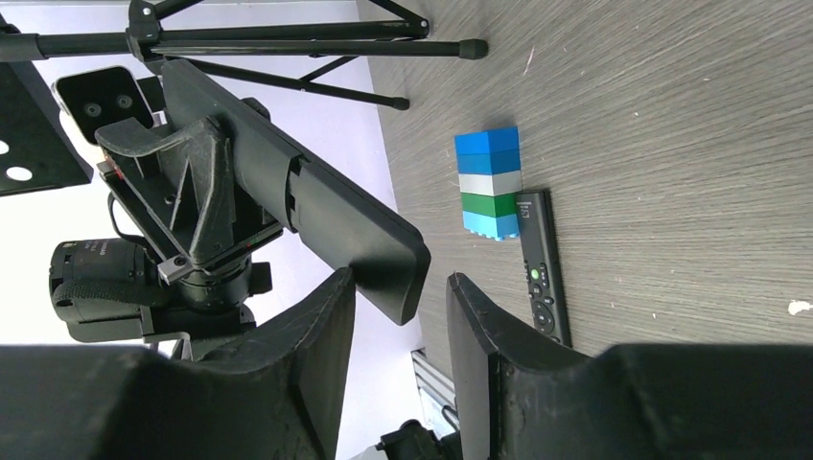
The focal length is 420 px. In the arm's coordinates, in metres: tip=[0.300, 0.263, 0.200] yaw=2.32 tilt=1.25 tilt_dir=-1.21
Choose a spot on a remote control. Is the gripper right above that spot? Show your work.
Remote control: at (534, 211)
Where the gripper would land: (400, 278)
Error right in the image ~ -0.141 m (measured in the arm's xy plane; from this camera angle, the point appears right of the landing spot)
Error up in the image ~ -0.067 m (measured in the arm's xy plane; from this camera angle, the point appears above the landing spot)
Image right, in the arm's axes = (cos(yaw), sin(yaw)) = (cos(2.32), sin(2.32)) = (-0.681, 0.732)
Image up, in the arm's axes = (-sin(yaw), cos(yaw)) = (-0.732, -0.681)
Move = error right * image right + error up * image up = -0.141 * (-0.681, 0.732) + (-0.067) * (-0.732, -0.681) = (0.145, -0.058) m
Goal = tip + move = (0.300, 0.263) + (0.145, -0.058) = (0.445, 0.205) m
Length of the move = sqrt(0.145**2 + (-0.058)**2) = 0.156 m
Lined up (within 0.02 m)? 0.156 >= 0.02, so no
